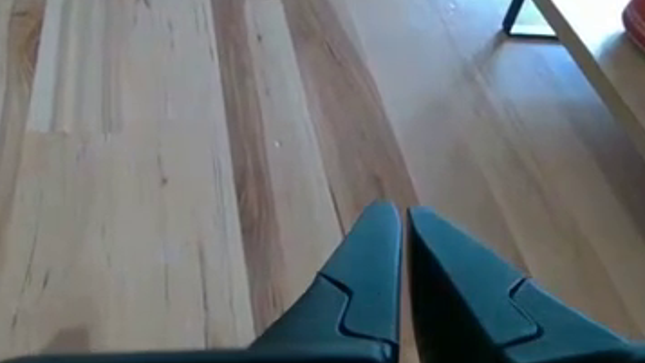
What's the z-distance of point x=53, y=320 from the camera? That's 21.9cm.
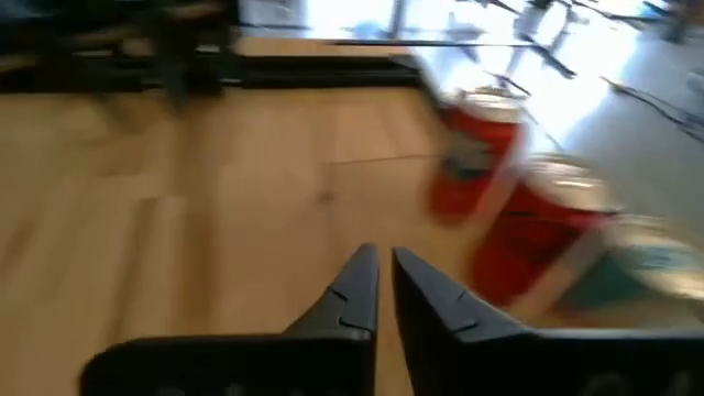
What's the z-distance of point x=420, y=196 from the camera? That's 38.0cm.
